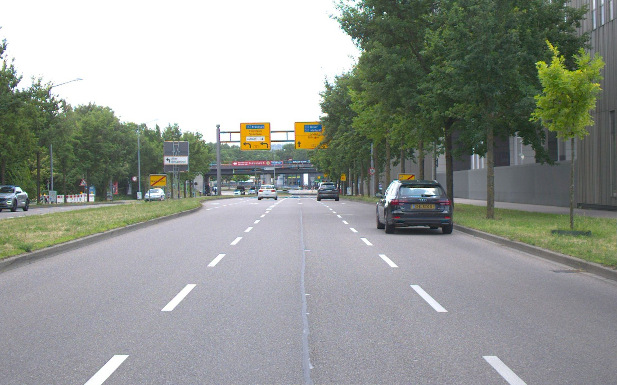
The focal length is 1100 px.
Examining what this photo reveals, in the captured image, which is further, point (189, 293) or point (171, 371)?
point (189, 293)

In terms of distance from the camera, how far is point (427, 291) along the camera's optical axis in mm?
14374

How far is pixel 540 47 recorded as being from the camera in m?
35.4

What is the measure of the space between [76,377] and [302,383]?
1692mm

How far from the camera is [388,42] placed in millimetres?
40916

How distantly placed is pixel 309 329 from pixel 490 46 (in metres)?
23.4

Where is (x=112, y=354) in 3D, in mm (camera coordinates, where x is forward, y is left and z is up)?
(9176, 1613, -1373)

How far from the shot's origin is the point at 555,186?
57.0 m

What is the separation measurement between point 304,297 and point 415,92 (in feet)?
94.7

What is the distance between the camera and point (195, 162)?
7154 cm

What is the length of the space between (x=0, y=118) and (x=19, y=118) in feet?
24.9

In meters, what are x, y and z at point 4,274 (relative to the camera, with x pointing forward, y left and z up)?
(16.23, 4.46, -1.26)

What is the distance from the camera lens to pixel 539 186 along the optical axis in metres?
60.9

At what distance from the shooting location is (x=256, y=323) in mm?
11060

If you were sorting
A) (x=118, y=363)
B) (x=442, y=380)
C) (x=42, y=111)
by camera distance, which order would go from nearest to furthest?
(x=442, y=380) → (x=118, y=363) → (x=42, y=111)

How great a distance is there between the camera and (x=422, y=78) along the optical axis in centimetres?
4233

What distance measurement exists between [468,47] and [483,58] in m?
0.56

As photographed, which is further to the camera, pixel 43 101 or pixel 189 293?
pixel 43 101

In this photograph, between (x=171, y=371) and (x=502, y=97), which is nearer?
(x=171, y=371)

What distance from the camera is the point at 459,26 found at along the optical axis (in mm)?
36297

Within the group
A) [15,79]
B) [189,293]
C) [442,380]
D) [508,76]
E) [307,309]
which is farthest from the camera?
[15,79]

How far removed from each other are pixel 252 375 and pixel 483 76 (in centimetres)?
2647

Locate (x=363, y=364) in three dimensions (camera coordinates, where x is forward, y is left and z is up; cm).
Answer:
(869, -45, -138)
